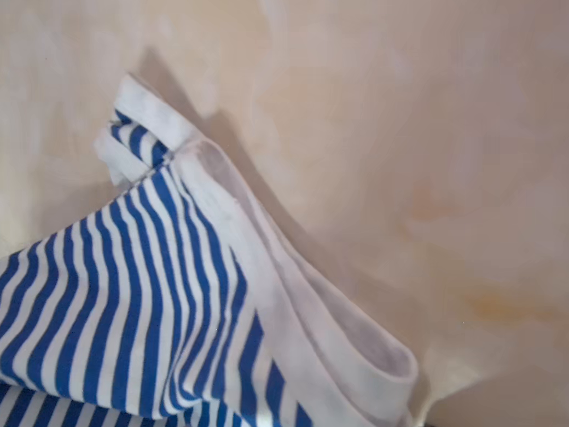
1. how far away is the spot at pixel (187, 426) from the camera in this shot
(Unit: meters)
Around 0.135 meters.
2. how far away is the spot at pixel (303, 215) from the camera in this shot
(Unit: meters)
Around 0.108 meters.
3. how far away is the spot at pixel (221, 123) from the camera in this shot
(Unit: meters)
Around 0.124 meters.
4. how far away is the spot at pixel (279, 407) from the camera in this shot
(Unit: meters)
Around 0.095 meters.
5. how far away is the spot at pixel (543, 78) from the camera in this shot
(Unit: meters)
Around 0.069 meters.
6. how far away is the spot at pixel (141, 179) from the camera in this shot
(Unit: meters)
Around 0.141 meters.
